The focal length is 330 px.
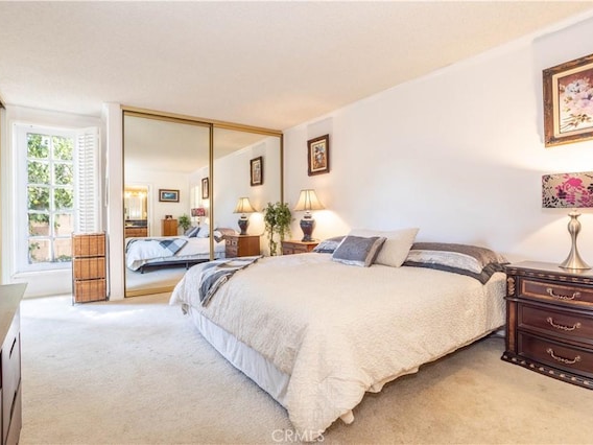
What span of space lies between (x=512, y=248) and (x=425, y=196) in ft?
3.08

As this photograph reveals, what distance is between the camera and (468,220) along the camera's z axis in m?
3.02

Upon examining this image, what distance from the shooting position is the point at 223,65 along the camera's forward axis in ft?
10.3

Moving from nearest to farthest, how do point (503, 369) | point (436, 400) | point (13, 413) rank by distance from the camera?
point (13, 413), point (436, 400), point (503, 369)

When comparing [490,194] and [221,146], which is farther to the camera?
[221,146]

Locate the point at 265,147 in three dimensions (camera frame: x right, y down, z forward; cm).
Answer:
(-49, -122, 548)

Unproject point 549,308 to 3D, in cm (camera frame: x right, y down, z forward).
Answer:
(168, 57, 216)

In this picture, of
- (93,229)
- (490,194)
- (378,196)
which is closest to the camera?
(490,194)

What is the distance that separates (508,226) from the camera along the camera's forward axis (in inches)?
108

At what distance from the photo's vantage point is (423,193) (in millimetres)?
3393

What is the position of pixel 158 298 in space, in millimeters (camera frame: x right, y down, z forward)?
(-1746, 959, 4304)

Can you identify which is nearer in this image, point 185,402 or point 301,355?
point 301,355

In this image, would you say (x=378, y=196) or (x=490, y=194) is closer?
(x=490, y=194)

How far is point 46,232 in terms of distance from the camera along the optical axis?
4700 millimetres

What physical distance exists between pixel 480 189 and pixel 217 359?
2.62m

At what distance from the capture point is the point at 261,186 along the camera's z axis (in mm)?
5351

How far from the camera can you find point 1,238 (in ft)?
13.9

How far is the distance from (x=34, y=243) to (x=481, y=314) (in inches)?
211

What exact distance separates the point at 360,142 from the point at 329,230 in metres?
1.25

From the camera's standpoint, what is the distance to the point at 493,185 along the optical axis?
9.32ft

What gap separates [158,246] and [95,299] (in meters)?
0.97

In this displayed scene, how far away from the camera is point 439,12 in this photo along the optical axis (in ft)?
7.55

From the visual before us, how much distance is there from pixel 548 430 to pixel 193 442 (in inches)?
67.4
